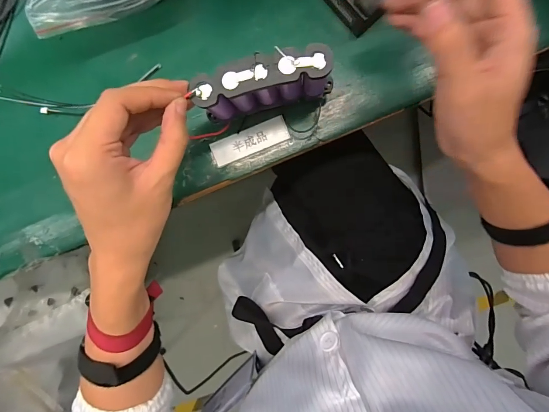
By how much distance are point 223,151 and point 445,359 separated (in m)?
0.268

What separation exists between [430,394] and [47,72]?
46.2cm

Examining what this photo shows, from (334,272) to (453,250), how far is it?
0.658 ft

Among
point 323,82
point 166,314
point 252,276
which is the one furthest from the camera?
point 166,314

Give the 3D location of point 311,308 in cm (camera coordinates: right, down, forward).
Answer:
(5.3, 14.6, 46.1)

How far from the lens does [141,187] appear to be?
0.721 feet

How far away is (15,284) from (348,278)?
0.525 meters

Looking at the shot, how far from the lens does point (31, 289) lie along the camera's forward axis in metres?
0.551

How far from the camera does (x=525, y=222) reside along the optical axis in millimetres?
285

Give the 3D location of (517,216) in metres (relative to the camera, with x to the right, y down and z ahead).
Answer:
(0.214, 0.009, 0.284)

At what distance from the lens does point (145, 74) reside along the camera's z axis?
0.332 meters

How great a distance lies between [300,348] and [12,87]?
1.336 feet

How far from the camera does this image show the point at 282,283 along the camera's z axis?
0.480 m

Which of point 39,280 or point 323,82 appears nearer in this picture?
point 323,82

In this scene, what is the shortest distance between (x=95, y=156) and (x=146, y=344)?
0.191 m

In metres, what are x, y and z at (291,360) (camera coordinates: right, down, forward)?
(0.018, 0.158, 0.330)

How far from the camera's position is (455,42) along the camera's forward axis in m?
0.203

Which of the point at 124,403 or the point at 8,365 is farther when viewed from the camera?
the point at 8,365

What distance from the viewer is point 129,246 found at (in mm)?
232

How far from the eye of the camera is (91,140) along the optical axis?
0.194 metres

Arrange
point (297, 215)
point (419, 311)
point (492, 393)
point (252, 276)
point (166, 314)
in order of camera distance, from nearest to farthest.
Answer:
point (492, 393), point (419, 311), point (297, 215), point (252, 276), point (166, 314)

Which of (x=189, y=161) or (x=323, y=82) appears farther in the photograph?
(x=189, y=161)

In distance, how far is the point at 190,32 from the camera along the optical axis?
0.344m
